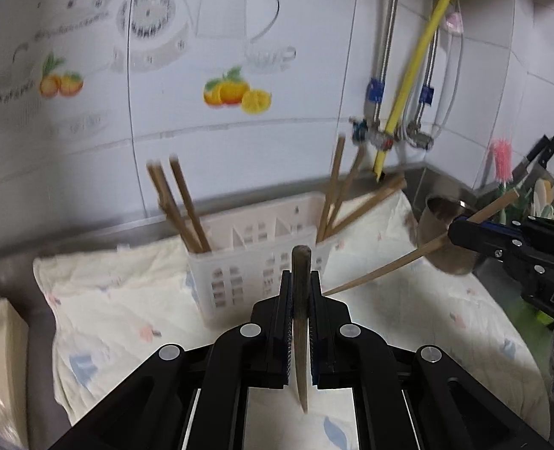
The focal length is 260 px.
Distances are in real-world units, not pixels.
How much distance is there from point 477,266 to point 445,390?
55.7cm

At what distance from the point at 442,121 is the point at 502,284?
420 mm

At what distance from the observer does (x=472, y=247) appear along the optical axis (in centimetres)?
13.5

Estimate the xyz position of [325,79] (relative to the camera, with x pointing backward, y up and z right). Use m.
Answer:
(-0.366, 0.230, 0.073)

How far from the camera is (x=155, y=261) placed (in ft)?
1.154

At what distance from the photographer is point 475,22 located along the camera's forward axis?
32.2 cm

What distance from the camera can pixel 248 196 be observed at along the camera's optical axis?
0.414 m

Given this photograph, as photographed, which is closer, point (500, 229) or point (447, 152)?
point (500, 229)

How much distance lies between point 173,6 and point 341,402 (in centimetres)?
51.5

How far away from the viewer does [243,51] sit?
0.289m

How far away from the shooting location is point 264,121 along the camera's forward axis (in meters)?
0.366

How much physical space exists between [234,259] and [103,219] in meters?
0.225

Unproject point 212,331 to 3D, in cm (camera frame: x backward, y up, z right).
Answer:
(-33.5, -14.7, -9.1)

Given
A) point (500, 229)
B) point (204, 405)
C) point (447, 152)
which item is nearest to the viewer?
point (204, 405)

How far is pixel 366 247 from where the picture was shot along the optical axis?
49.4cm

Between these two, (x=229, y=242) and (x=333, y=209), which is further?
(x=229, y=242)

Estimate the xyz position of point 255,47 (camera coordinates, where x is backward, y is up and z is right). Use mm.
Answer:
(-292, 236, -34)

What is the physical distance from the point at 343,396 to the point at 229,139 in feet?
1.232

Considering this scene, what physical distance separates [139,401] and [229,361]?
0.030 meters

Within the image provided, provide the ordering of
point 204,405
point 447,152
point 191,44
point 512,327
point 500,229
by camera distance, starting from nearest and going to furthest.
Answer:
point 204,405 < point 500,229 < point 191,44 < point 512,327 < point 447,152

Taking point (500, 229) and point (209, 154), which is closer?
point (500, 229)

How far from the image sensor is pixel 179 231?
0.226 meters

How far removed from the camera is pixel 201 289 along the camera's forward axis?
28.6 cm
